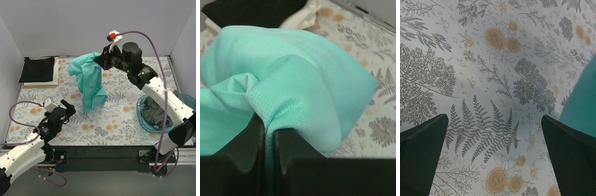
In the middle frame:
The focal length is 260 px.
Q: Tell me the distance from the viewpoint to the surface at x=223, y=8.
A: 64 centimeters
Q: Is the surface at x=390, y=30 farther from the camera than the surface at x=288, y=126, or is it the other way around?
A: The surface at x=390, y=30
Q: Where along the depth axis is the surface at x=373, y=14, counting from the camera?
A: 67 centimeters
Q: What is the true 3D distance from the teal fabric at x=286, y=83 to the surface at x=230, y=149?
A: 5 centimeters
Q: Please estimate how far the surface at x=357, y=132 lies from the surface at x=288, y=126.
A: 44 centimeters
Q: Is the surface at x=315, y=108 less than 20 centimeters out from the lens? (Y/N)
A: Y
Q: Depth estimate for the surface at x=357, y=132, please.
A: 53 centimeters
